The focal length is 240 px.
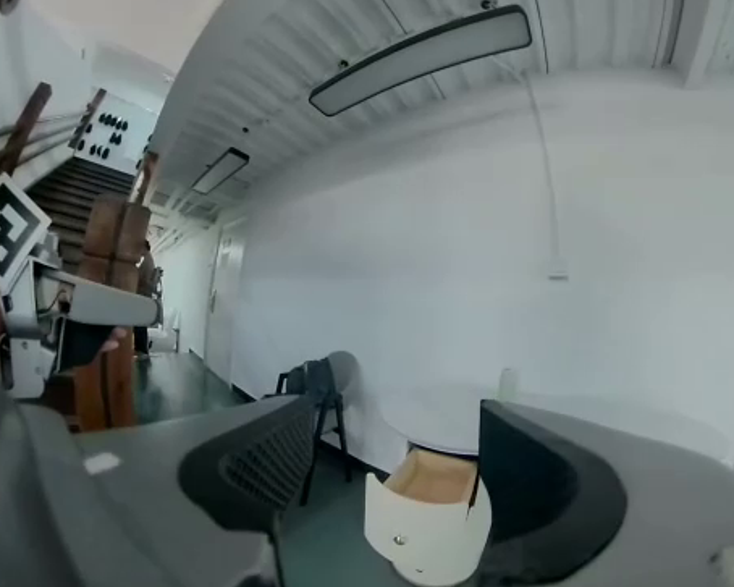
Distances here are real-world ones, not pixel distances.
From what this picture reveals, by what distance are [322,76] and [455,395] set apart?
79.29 inches

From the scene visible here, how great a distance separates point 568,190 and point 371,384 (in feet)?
4.951

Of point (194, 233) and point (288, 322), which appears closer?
point (288, 322)

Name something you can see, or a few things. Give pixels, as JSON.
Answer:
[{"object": "drawer", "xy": [429, 518]}]

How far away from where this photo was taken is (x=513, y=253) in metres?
1.015

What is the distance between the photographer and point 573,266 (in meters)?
0.841

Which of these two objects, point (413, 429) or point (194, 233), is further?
point (194, 233)

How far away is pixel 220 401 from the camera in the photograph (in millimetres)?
2215

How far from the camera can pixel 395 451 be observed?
1.291 meters

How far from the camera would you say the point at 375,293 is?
149.1cm

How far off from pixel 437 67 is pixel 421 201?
28.54 inches

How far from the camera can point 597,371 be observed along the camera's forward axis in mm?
739

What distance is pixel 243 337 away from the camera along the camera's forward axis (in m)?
2.504

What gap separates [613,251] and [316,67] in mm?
1955

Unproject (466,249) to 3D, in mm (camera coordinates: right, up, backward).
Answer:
(509, 223, -1163)

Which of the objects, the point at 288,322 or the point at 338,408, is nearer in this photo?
the point at 338,408

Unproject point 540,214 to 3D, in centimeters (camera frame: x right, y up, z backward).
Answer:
(81.9, 37.2, -94.0)

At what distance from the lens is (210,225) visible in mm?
3815
